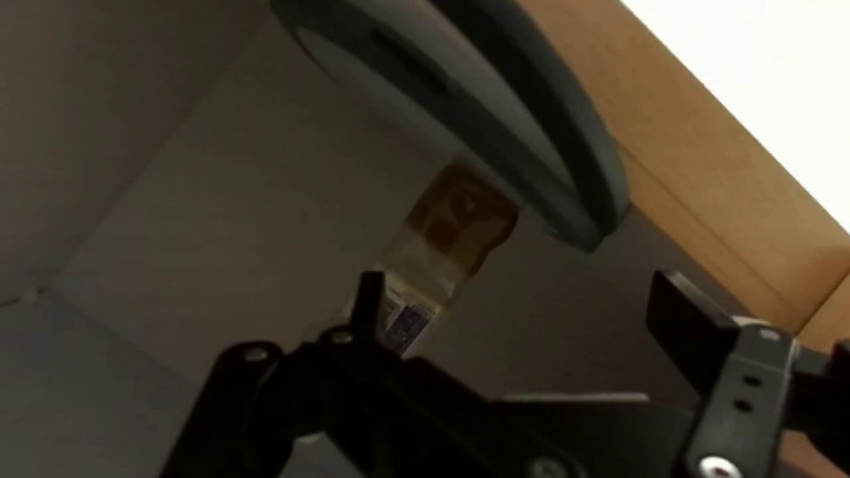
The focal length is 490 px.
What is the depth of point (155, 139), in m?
0.442
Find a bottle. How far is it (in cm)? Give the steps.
Position in the image: (458, 222)
Opposite edges: (399, 232), (462, 284)
Size in the image = √((462 − 399)² + (284 − 232)²) = 82 px
Real size ≈ 5.6 cm
Depth = focal length × real size ÷ size in the image = 490 × 5.6 ÷ 82 = 33.5 cm
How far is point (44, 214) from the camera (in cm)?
38.6
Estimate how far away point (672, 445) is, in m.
0.084
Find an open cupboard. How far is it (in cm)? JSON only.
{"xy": [704, 166], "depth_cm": 24.5}
